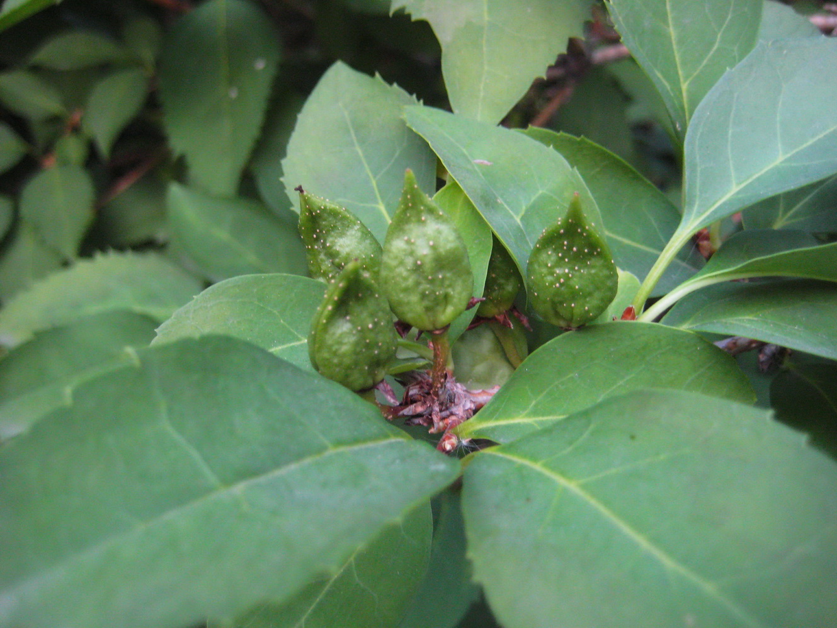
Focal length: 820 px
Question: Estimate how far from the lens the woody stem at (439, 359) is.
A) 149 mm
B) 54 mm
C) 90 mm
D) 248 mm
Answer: C

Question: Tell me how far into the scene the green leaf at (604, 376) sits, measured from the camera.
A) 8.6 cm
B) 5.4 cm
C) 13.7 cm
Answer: A

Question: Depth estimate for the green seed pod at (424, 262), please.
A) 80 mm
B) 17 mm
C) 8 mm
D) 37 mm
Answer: A

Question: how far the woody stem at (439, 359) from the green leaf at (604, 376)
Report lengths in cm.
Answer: 1.8 cm

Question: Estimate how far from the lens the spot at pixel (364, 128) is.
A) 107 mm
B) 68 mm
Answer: A

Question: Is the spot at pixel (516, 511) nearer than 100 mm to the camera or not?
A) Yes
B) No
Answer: A

